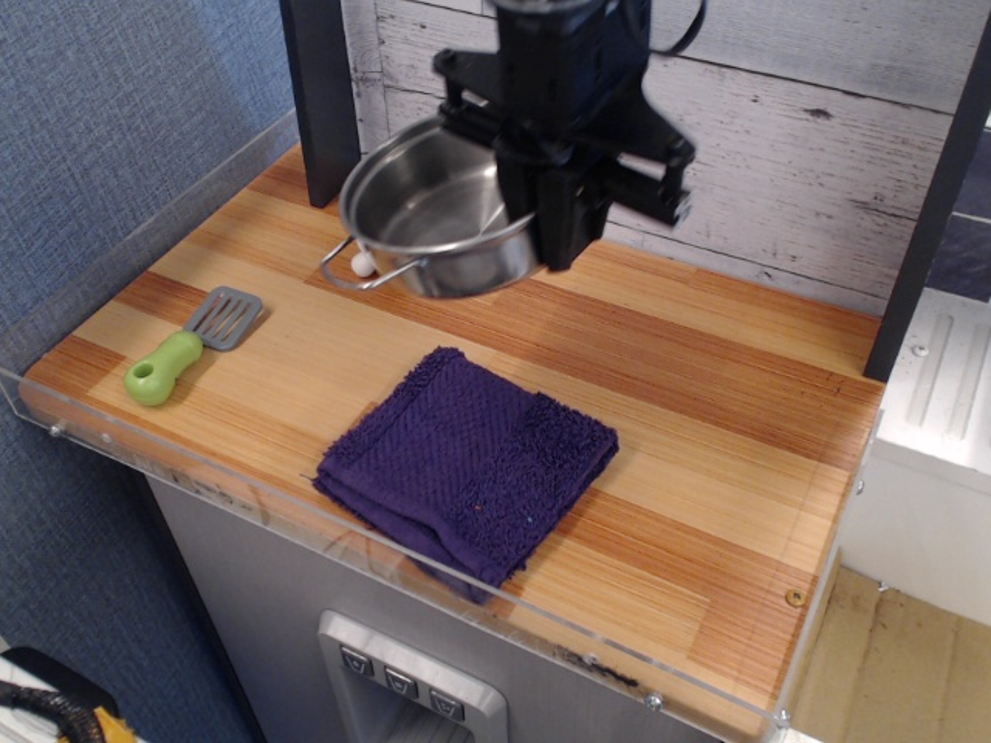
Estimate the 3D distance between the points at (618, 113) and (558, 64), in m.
0.03
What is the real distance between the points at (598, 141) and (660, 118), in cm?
2.2
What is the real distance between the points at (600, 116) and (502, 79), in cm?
4.0
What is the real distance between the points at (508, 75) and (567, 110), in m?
0.02
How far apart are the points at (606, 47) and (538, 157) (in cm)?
4.8
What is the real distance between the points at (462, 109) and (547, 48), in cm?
6.7
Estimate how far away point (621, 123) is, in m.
0.30
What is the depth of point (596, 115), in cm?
30.4
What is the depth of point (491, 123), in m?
0.34
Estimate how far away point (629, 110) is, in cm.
30.4
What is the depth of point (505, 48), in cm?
29.4
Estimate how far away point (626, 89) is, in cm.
31.2
